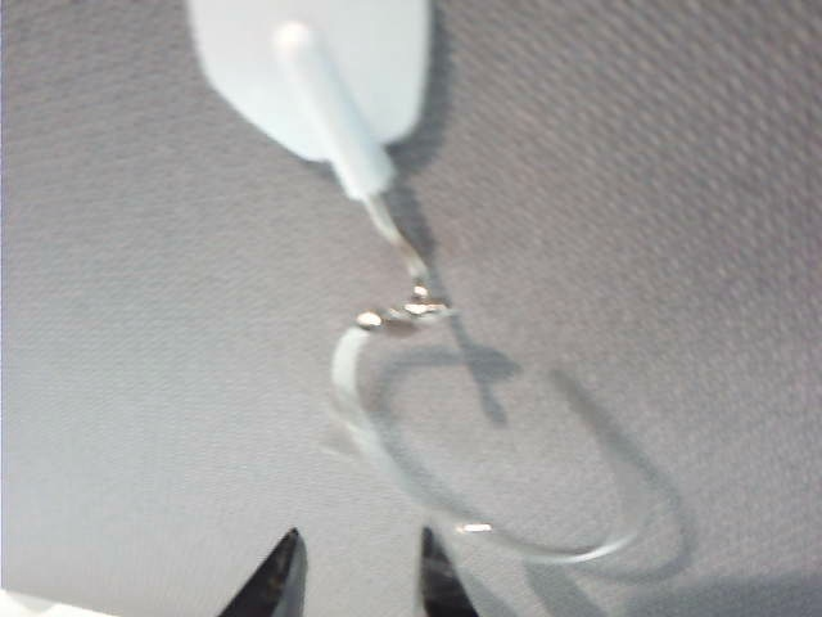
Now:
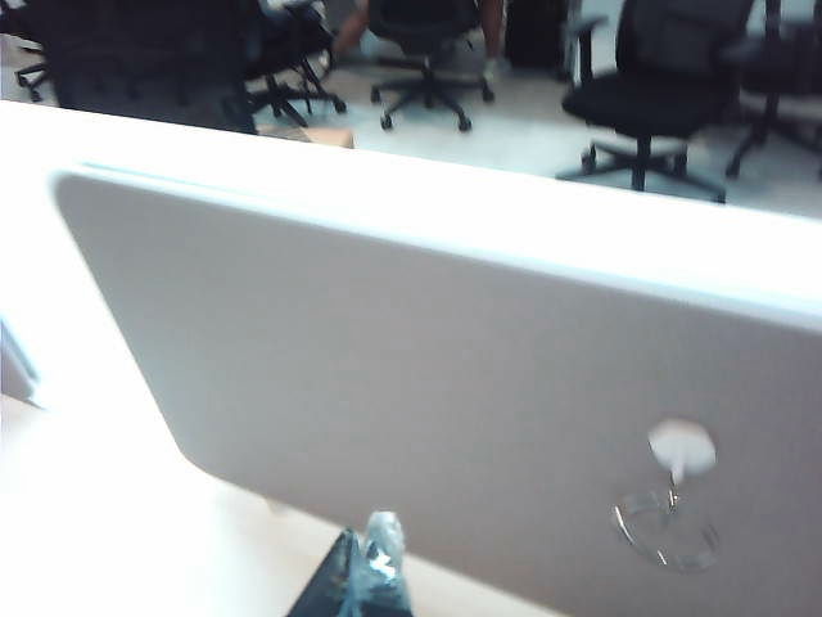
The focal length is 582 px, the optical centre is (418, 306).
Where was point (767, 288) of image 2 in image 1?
out of view
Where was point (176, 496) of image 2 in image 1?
out of view
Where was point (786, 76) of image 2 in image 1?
out of view
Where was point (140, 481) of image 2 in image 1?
out of view
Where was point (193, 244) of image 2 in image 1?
out of view
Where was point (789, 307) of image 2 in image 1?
out of view
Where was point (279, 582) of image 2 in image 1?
out of view
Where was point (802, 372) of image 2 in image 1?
out of view
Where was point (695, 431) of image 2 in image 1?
out of view
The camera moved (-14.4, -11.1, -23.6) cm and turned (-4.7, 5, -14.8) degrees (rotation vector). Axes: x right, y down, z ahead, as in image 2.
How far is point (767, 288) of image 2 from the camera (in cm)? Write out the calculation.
Same point in image 1: out of view, so can't triangulate
Depth ≈ 25.4 cm
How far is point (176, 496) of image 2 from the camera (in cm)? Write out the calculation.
Same point in image 1: out of view, so can't triangulate
Depth ≈ 58.9 cm
